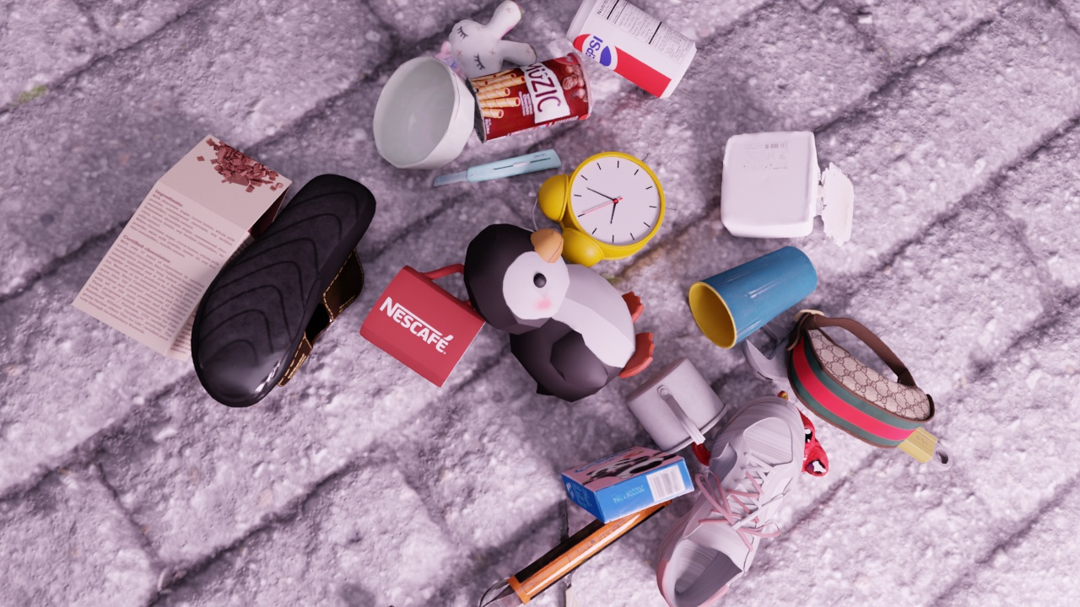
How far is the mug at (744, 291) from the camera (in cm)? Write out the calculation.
Edge pixels: (695, 322), (816, 273)
True size across the line of sight ≈ 14.1 cm
Size in the image = √((816 − 695)² + (322 − 273)²) = 131 px
Focal length ≈ 770 px
Depth = focal length × true size / size in the image = 770 × 14.1 / 131 = 82.9 cm
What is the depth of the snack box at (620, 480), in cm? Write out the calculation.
Edge pixels: (569, 499), (684, 459)
True size across the line of sight ≈ 11.7 cm
Size in the image = √((684 − 569)² + (499 − 459)²) = 122 px
Depth = focal length × true size / size in the image = 770 × 11.7 / 122 = 73.8 cm
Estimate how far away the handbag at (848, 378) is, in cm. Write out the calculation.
Edge pixels: (798, 313), (915, 430)
True size across the line of sight ≈ 17.7 cm
Size in the image = √((915 − 798)² + (430 − 313)²) = 165 px
Depth = focal length × true size / size in the image = 770 × 17.7 / 165 = 82.6 cm
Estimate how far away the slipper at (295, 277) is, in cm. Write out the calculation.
Edge pixels: (366, 186), (203, 387)
True size across the line of sight ≈ 25.5 cm
Size in the image = √((366 − 203)² + (387 − 186)²) = 259 px
Depth = focal length × true size / size in the image = 770 × 25.5 / 259 = 75.8 cm
